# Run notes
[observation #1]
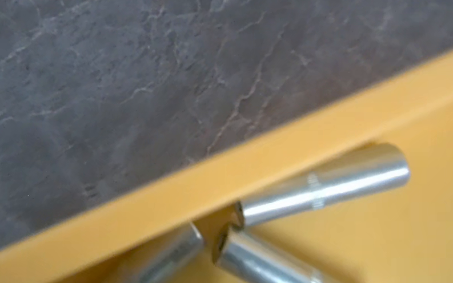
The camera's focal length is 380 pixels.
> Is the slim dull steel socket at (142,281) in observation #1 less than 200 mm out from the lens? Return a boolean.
True
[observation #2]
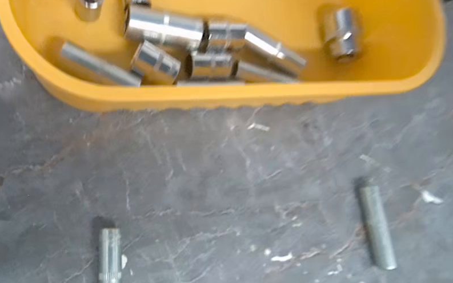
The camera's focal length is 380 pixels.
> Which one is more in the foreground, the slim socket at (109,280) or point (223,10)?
The slim socket at (109,280)
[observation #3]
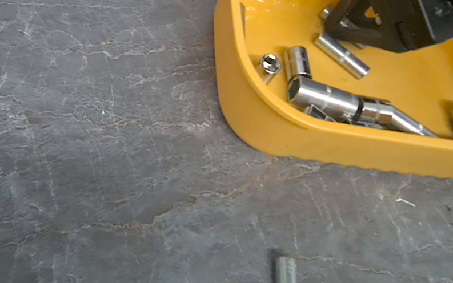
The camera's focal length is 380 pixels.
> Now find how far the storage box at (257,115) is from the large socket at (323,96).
81 mm
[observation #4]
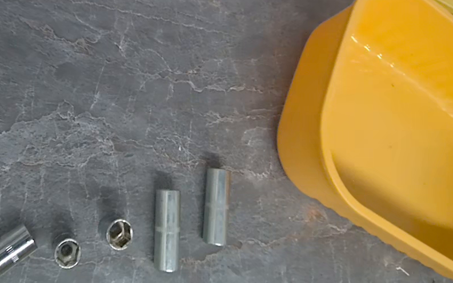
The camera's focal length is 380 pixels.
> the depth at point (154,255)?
259 mm
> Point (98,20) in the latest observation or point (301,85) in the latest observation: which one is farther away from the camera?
Point (301,85) in the latest observation
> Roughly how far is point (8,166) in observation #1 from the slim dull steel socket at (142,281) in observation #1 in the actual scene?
50 mm
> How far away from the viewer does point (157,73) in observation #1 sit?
115 mm
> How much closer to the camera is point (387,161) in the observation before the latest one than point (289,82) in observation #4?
43 mm
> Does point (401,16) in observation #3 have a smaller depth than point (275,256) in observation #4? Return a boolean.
True
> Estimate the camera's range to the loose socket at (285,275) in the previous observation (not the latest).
241 mm
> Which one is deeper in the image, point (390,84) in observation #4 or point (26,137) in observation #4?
Point (390,84) in observation #4
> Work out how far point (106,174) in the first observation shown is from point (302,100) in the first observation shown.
64 mm
